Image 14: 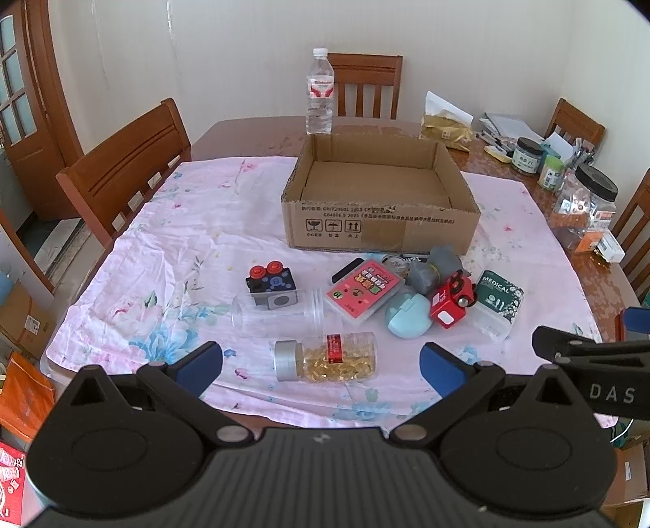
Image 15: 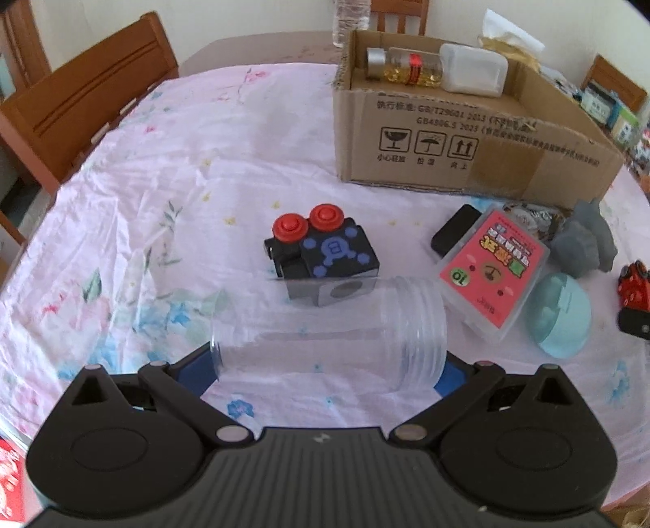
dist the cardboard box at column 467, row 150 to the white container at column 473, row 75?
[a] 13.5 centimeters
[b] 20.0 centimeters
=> b
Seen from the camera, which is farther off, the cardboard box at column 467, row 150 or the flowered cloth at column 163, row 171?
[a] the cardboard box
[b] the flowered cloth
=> b
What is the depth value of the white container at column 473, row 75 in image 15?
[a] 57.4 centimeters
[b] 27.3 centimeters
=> b
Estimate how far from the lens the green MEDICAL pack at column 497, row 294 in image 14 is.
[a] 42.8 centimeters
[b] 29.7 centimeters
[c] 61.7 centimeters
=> b
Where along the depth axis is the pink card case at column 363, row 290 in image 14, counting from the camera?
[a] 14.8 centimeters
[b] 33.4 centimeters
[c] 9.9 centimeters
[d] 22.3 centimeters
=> b
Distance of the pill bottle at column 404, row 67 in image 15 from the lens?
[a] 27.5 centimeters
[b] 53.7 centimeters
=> a
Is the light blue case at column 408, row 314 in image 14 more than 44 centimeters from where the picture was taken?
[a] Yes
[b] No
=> b
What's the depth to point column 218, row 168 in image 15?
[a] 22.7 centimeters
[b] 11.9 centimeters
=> a
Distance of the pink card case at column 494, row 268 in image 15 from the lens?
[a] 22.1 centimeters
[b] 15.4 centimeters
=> b
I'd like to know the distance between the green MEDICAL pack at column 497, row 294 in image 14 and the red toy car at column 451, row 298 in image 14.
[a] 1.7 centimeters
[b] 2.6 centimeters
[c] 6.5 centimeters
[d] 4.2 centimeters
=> c
